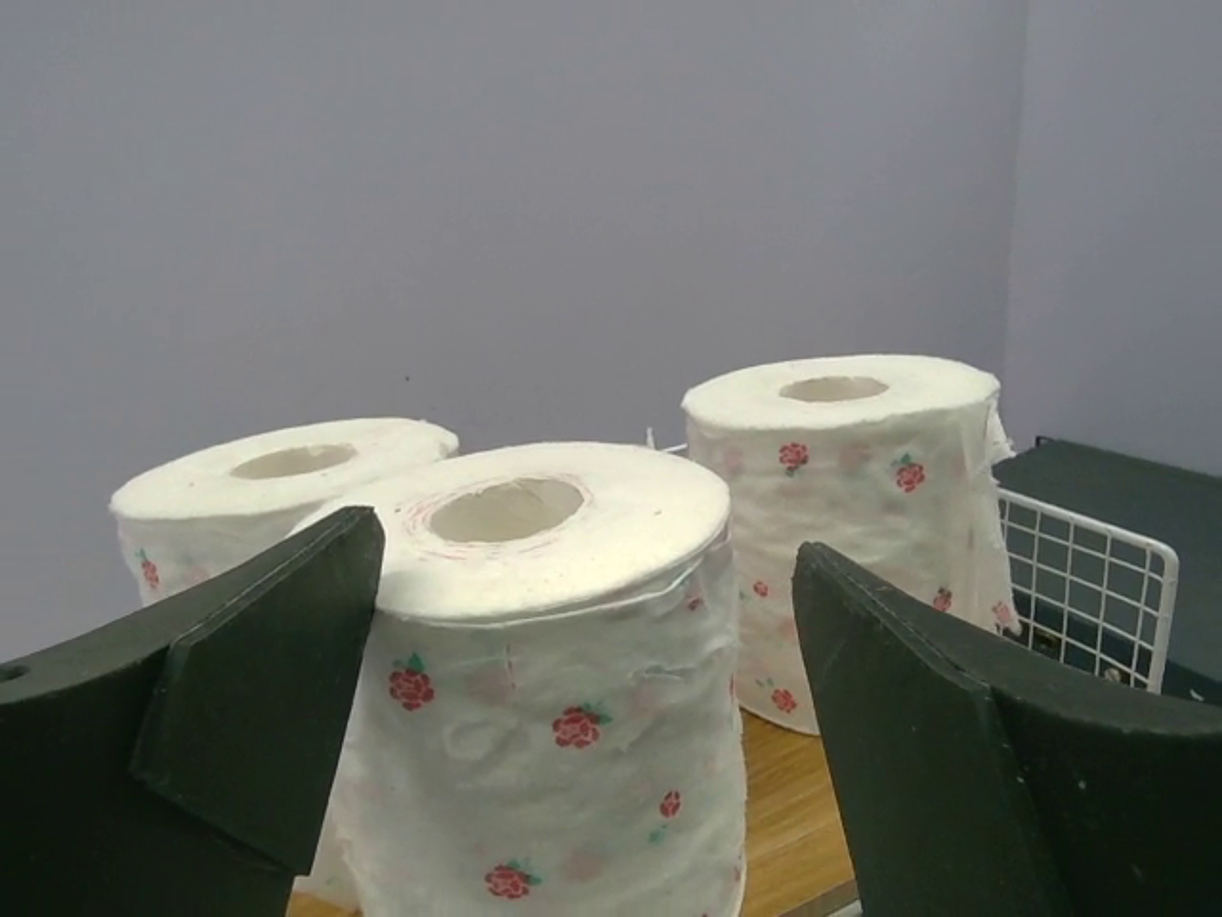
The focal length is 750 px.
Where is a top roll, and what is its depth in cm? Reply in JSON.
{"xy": [214, 507], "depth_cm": 21.0}
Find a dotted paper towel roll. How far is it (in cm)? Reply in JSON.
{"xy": [854, 453], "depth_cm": 22.8}
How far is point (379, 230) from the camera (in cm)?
51.5
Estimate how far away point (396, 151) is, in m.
0.507
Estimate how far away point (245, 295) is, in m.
0.491
